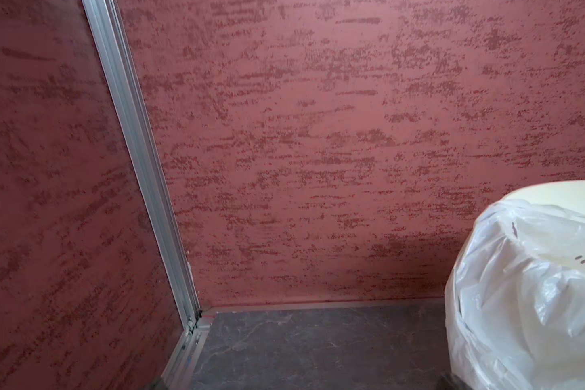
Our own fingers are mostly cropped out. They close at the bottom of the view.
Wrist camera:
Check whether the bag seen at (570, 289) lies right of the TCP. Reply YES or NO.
YES

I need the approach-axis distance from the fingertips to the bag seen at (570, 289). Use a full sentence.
The axial distance from the jaws to the bag seen at (570, 289) is 4.5 cm.

